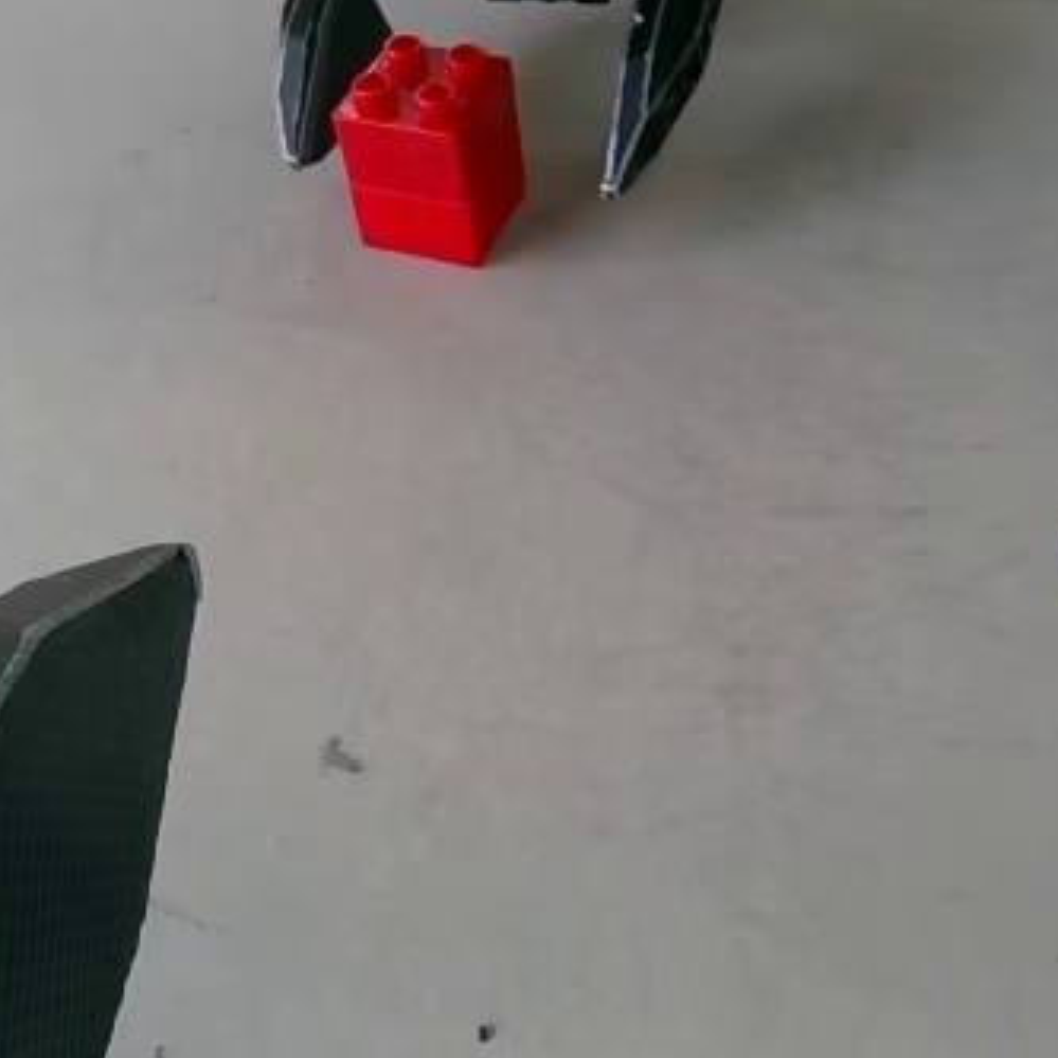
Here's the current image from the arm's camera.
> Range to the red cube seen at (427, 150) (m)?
0.276
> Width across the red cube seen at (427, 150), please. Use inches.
1.6
